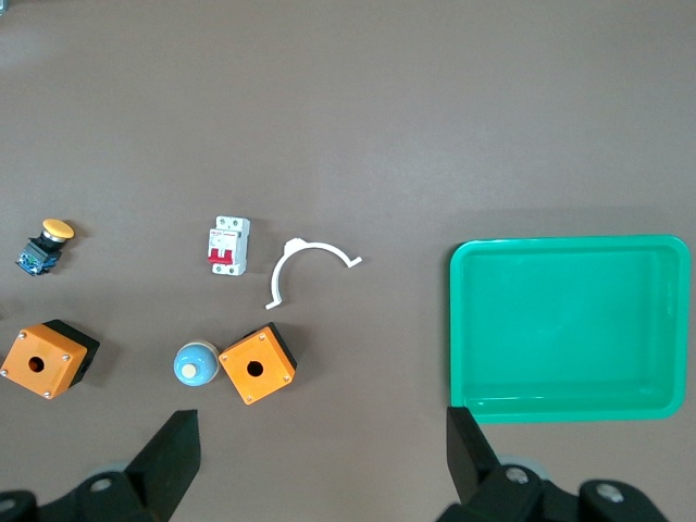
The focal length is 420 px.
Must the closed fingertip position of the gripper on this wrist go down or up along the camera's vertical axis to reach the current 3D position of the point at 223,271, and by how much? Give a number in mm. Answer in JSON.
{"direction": "up", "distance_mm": 48}

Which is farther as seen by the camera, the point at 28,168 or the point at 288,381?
the point at 28,168

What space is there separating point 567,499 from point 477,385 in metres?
0.55

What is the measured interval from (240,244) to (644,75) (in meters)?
0.60

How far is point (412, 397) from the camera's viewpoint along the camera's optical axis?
627 mm

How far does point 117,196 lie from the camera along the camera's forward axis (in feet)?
1.98

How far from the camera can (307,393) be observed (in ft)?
2.06

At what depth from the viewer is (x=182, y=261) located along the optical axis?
612 millimetres

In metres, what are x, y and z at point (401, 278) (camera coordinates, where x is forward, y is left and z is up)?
(0.609, -0.074, -0.023)

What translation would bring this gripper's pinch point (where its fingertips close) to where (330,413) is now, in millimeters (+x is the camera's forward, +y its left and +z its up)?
(468, 20, -167)

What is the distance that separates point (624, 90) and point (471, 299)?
14.13 inches

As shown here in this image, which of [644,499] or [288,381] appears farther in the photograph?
[288,381]

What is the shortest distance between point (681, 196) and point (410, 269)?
0.40m

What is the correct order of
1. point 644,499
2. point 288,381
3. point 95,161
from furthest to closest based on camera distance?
point 95,161 > point 288,381 > point 644,499

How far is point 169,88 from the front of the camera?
0.59m

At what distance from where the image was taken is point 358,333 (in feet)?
2.03

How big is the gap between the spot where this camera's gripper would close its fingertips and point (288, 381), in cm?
41.1

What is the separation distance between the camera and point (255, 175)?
59.7 cm

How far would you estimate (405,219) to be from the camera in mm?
601

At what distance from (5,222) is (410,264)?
0.59 m

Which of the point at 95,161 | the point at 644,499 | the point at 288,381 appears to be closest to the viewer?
the point at 644,499

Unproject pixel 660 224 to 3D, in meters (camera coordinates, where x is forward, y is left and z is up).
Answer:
(0.596, -0.443, 0.055)

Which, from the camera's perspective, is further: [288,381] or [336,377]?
[336,377]

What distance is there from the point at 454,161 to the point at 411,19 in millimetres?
202

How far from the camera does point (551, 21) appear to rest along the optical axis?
22.47 inches

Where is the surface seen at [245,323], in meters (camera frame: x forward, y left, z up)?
(0.619, 0.155, -0.089)

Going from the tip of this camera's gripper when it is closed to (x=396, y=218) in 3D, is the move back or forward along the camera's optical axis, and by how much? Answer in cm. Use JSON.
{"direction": "forward", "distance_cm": 43.7}
